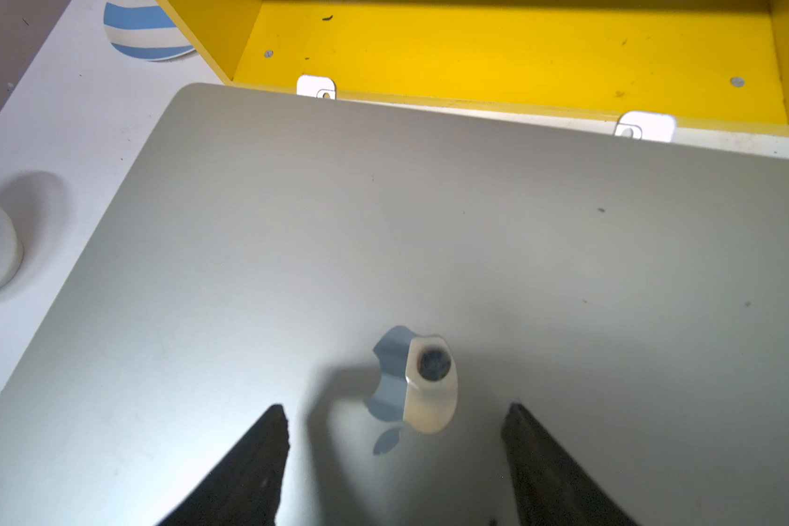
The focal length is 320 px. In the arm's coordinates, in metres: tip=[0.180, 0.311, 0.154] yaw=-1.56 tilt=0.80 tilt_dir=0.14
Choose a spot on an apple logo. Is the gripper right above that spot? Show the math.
Apple logo: at (389, 382)
Spot straight below the gripper: (401, 415)
Error right in the picture: about -0.004 m
Error up in the picture: about 0.009 m
Picture right, in the arm's axes = (cos(yaw), sin(yaw)) = (cos(-1.56), sin(-1.56)) = (0.011, -1.000)
Picture up, in the arm's axes = (-sin(yaw), cos(yaw)) = (1.000, 0.011)
Move = error right * picture right + error up * picture up = -0.004 * (0.011, -1.000) + 0.009 * (1.000, 0.011) = (0.009, 0.004) m
New position = tip + move = (0.180, 0.311) + (0.009, 0.004) = (0.189, 0.315) m
Length of the move = sqrt(0.009^2 + 0.004^2) = 0.010 m
Lined up (within 0.02 m)? 0.010 < 0.02, so yes
